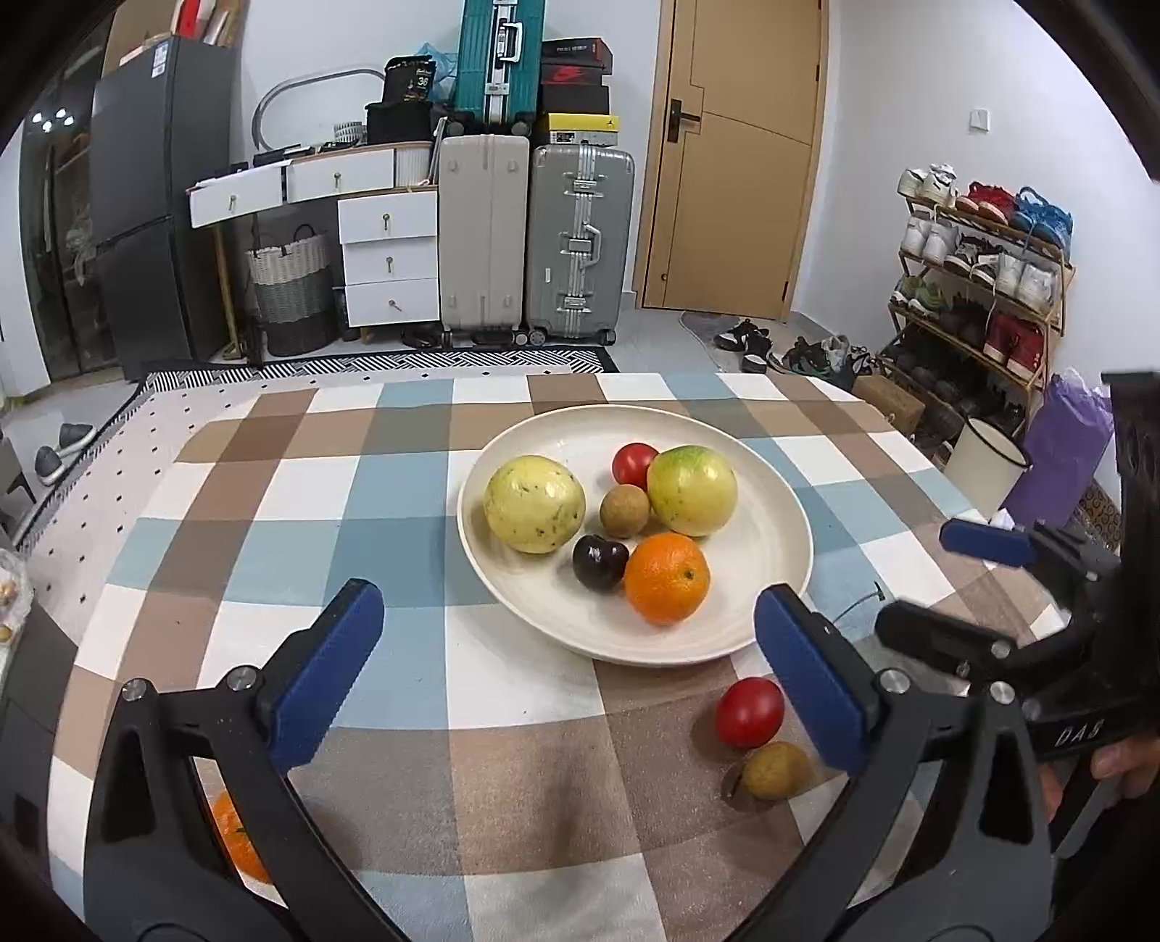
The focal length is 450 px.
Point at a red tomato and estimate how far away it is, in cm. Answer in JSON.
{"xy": [634, 464], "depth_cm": 31.4}
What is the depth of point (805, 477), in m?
0.373
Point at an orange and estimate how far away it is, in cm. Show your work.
Location: (668, 577)
Edges: (634, 610), (699, 545)
Span in the image = √((699 − 634)² + (610 − 545)²) = 92 px
Real span ≈ 4.9 cm
Distance = focal length × real span ÷ span in the image = 450 × 4.9 ÷ 92 = 24.0 cm
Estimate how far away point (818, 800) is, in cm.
14.7
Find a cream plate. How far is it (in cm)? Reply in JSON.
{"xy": [768, 499], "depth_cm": 31.3}
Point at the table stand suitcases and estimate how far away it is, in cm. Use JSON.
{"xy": [536, 240], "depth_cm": 164.3}
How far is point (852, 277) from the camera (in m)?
2.133
